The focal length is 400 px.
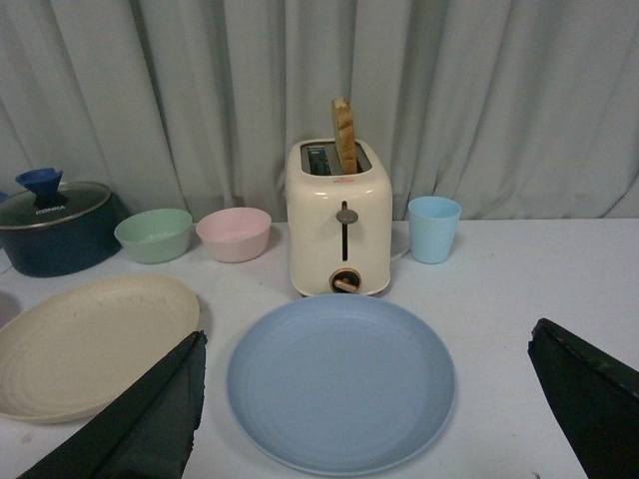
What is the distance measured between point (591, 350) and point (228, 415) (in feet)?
1.202

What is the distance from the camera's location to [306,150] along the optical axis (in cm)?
59.5

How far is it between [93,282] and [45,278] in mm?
128

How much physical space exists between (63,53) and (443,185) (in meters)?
0.616

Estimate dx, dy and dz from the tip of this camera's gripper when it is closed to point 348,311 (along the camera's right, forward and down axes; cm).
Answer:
(2.7, 38.8, 6.0)

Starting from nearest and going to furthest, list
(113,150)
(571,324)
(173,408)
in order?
(173,408) → (571,324) → (113,150)

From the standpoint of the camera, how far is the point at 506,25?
21.12 inches

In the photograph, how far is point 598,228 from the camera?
68.8 centimetres

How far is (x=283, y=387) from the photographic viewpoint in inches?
15.81

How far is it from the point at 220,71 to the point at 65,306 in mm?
388

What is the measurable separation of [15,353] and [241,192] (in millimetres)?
387

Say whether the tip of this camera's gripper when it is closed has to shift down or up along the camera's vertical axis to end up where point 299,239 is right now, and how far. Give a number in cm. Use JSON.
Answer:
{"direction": "up", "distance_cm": 2.8}

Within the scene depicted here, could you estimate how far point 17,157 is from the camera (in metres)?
0.662

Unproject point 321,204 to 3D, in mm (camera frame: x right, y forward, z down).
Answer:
(2, 457, -46)

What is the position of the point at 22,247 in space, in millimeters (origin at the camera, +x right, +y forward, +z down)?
(-431, 570, 5)

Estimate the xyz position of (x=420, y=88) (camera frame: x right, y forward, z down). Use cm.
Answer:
(15.1, 59.2, -23.4)

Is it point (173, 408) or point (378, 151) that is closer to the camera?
point (173, 408)

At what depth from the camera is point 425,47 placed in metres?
0.566

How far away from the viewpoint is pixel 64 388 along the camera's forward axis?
1.344 ft

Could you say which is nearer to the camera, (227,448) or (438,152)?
(227,448)

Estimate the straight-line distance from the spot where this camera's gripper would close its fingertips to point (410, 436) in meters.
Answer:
0.297

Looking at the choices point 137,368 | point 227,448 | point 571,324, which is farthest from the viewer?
point 571,324

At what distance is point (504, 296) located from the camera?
53.5cm

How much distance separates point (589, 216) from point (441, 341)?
19.08 inches

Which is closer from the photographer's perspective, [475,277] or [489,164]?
[475,277]

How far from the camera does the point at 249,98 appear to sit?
0.590 meters

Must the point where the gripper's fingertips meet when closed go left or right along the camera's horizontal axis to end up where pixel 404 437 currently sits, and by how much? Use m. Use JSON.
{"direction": "right", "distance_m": 0.067}
